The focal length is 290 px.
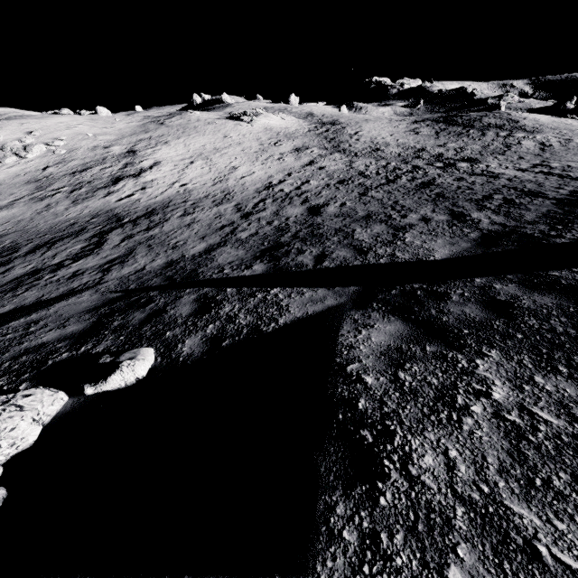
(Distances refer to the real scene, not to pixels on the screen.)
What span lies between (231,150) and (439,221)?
2355cm

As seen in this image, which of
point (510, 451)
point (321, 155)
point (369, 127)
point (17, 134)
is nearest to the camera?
point (510, 451)

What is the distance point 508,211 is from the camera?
8.92 metres

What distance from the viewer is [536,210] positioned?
8.66m

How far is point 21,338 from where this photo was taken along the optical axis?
215 inches

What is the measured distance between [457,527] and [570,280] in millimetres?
4630

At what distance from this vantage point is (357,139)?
98.3ft

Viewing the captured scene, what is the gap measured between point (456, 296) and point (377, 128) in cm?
3600

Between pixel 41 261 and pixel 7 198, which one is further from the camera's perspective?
pixel 7 198

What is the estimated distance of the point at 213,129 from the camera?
106ft

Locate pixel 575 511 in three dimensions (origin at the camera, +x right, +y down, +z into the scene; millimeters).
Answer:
(1505, 1168, 1517)

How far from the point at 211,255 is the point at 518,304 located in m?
7.85

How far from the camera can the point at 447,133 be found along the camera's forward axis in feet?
95.1

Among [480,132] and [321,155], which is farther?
[480,132]

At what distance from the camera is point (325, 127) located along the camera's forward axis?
38.5 meters

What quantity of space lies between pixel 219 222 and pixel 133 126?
31.1 meters

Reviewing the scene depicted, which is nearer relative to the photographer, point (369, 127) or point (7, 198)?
point (7, 198)

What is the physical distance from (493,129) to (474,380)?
115 feet

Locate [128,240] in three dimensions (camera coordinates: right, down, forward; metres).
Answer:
(-6.73, -2.03, 12.12)

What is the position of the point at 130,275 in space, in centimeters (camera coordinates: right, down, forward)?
(-487, -40, 888)

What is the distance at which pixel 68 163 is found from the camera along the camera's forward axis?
2403 cm

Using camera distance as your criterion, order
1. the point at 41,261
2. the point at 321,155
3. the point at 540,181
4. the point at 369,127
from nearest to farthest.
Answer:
the point at 41,261
the point at 540,181
the point at 321,155
the point at 369,127

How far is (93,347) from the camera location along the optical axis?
487 centimetres
